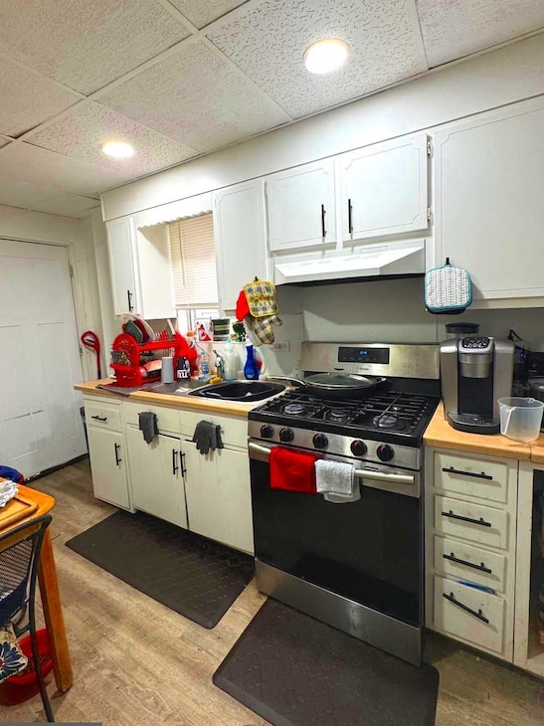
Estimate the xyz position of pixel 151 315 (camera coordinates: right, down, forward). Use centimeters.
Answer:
(-92, -37, 271)

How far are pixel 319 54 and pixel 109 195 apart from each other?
2005 millimetres

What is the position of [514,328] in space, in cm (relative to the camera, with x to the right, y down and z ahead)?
(119, -17, 166)

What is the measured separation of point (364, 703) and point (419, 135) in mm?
2271

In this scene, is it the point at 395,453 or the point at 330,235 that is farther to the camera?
the point at 330,235

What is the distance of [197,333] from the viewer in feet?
8.98

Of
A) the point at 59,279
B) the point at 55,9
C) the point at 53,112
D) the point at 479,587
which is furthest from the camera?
the point at 59,279

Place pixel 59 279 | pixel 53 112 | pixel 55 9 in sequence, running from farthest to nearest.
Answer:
1. pixel 59 279
2. pixel 53 112
3. pixel 55 9

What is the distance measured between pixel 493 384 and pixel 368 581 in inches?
37.8

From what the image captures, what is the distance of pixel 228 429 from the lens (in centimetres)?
188

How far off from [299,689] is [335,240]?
191cm

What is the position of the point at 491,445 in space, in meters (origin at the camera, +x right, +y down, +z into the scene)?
(0.78, 0.29, 1.22)

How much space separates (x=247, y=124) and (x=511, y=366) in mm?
1746

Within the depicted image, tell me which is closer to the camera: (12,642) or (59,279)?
(12,642)

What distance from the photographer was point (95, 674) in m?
1.49

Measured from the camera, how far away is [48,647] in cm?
151

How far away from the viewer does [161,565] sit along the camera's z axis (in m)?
2.06

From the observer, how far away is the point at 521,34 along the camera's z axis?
1212 millimetres

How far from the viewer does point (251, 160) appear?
6.48 feet

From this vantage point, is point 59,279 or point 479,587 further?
point 59,279

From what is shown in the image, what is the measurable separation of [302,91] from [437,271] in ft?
3.37

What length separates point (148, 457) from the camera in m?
2.29

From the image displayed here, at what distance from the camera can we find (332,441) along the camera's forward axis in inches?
57.8
